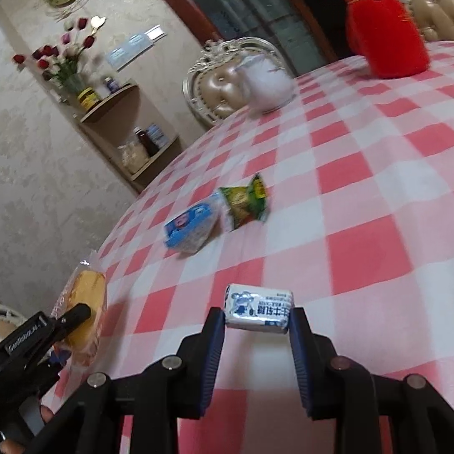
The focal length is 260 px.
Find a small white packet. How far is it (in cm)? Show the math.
Position in the image: (259, 309)
Endpoints: (255, 331), (261, 287)
Apparent size = sqrt((261 - 255)**2 + (331 - 287)**2) = 44 px
Real size ~ 2.2 cm
Distance = focal length * real size / apparent size = 260 * 2.2 / 44 = 13.0 cm
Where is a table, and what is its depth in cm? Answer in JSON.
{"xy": [420, 240], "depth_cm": 13.8}
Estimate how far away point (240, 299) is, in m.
0.125
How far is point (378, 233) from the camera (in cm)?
16.2
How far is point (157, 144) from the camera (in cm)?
102.7
